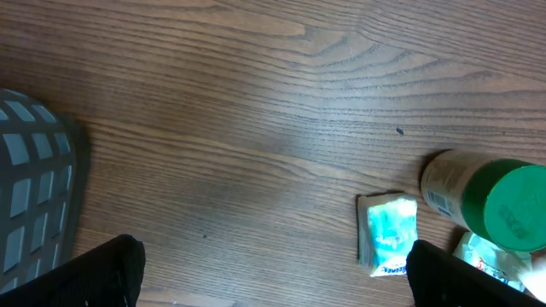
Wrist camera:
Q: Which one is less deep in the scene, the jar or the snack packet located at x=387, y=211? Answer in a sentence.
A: The jar is in front.
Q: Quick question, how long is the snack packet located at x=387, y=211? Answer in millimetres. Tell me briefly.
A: Roughly 75 mm.
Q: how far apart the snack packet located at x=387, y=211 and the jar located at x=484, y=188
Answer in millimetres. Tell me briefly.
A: Estimated: 76 mm.
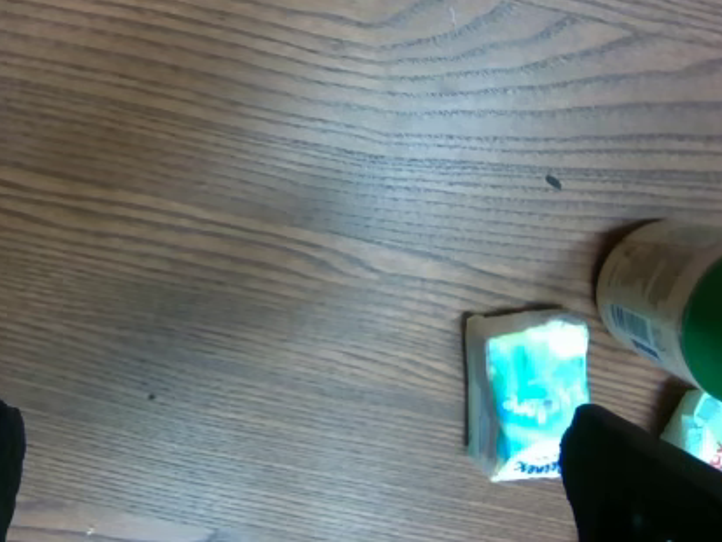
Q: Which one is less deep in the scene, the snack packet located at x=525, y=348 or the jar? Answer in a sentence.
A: The jar is in front.
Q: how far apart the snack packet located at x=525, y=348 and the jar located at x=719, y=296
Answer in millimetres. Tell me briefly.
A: Estimated: 75 mm.
